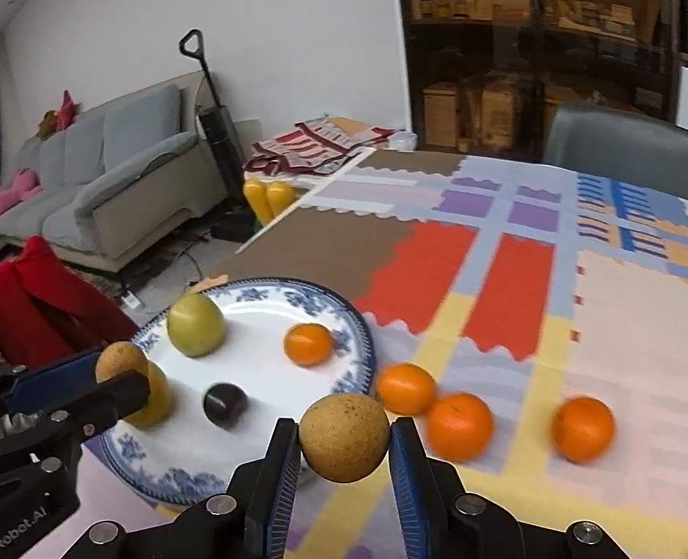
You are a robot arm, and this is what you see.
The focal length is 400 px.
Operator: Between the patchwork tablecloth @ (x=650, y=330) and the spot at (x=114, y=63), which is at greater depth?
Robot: The spot at (x=114, y=63)
